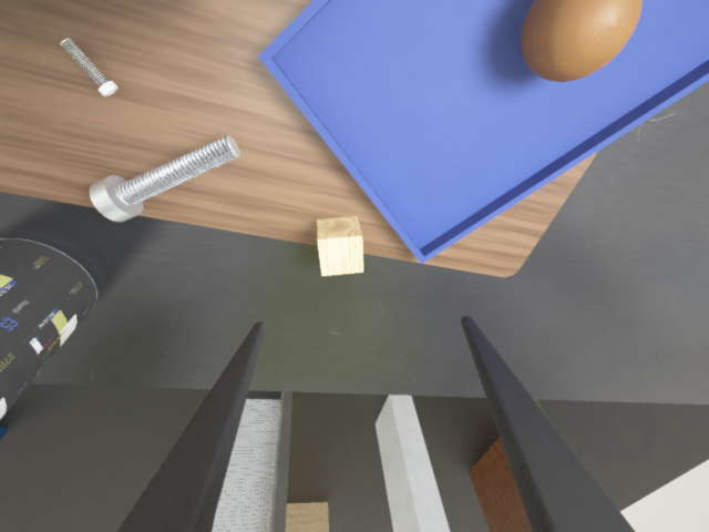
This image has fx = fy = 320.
Which one is less deep in the scene, the ball seen at x=576, y=36 or the cube seen at x=340, y=245?
The ball.
At what distance from the camera does the bolt seen at x=130, y=193 appear?
About 16.6 centimetres.
Camera distance of the tray seen at x=469, y=101?
About 17.1 centimetres.
From the camera, how far is point x=453, y=153?
About 18.7 centimetres.
How far is point x=28, y=110 from me, looking through this camera?
About 15.4 centimetres.
distance from the cube seen at x=340, y=245 to the tray seen at x=469, y=101?
About 10.5 centimetres.
How much more remote from the camera is point x=126, y=441 than point x=177, y=197?
About 172.2 centimetres.
